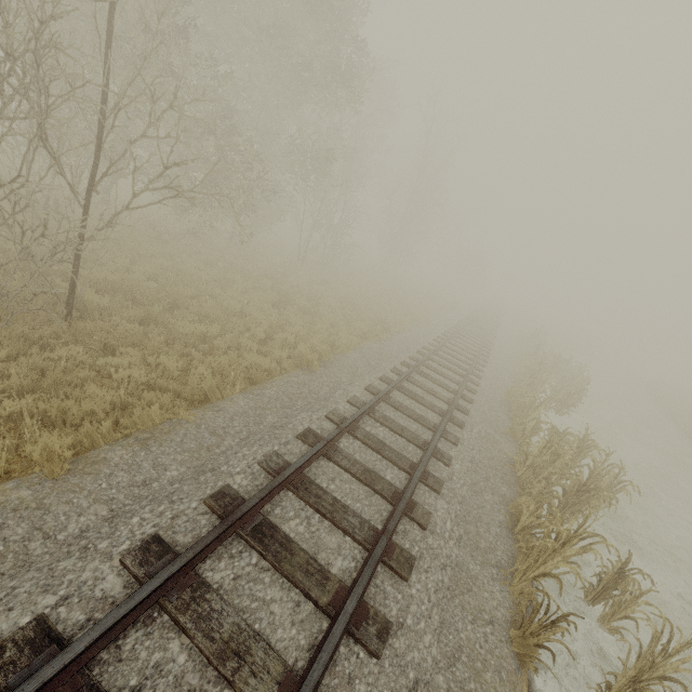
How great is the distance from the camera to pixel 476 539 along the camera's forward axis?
5625 mm

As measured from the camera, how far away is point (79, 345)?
21.4ft

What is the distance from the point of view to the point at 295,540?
4211mm

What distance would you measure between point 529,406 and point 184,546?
10652mm

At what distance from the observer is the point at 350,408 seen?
7520mm

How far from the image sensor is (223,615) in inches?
125

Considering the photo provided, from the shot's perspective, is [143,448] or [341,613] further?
[143,448]

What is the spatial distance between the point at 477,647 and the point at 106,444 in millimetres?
5369

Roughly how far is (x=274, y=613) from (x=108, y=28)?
8.63 metres

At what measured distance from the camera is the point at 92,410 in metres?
5.11

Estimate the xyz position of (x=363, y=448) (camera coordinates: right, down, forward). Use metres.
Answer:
(0.33, 1.89, 6.41)

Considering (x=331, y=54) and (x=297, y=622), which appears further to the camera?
(x=331, y=54)

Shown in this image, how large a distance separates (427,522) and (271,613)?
2684 millimetres

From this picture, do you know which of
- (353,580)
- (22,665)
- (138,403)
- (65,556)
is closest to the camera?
(22,665)

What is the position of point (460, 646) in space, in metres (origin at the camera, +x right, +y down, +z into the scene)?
(1.31, 3.45, 3.98)

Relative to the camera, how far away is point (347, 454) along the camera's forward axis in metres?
5.95

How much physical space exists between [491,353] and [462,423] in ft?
33.9

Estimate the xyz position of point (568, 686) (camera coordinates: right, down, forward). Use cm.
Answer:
(314, 481, 489)

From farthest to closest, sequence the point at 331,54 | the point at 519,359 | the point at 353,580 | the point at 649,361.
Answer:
1. the point at 649,361
2. the point at 519,359
3. the point at 331,54
4. the point at 353,580

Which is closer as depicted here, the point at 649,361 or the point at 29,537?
the point at 29,537

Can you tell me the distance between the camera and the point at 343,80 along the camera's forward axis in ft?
47.9

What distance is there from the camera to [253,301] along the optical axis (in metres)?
12.2

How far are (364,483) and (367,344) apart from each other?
7.13m
